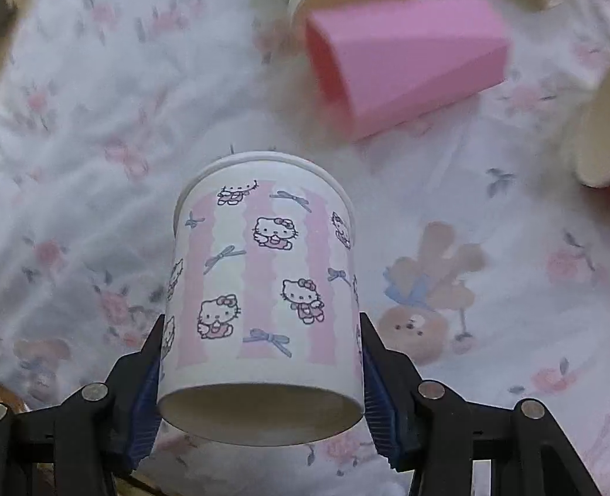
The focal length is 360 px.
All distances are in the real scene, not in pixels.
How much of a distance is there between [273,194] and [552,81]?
204 mm

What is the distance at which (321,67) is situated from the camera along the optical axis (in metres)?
0.17

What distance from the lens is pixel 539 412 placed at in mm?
69

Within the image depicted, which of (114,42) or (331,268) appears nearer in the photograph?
(331,268)

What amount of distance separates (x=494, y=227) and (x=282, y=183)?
0.433 feet

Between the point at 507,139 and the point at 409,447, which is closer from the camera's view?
the point at 409,447

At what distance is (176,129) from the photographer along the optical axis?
0.21m

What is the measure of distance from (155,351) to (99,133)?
0.633 feet

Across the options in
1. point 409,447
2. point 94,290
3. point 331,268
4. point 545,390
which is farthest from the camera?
point 94,290

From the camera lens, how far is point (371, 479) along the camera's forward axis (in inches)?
6.94

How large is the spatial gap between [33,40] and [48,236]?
18.6 cm

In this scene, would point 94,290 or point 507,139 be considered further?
point 94,290

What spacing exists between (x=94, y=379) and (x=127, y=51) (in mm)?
237

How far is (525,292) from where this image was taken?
173 mm

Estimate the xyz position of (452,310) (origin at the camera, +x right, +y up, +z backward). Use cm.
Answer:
(7.9, -3.3, -17.9)

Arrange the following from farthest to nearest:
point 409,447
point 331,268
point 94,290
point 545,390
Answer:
point 94,290 → point 545,390 → point 331,268 → point 409,447

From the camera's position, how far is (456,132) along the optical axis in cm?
18.3

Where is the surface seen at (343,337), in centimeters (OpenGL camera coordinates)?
(1.0, -2.3, -9.1)

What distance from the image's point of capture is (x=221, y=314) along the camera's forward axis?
8.4cm

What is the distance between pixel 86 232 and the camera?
0.697 ft

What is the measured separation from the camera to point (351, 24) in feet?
0.43

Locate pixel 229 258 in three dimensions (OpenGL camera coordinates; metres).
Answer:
(-0.020, -0.003, -0.093)

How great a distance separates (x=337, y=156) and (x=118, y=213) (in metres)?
0.14
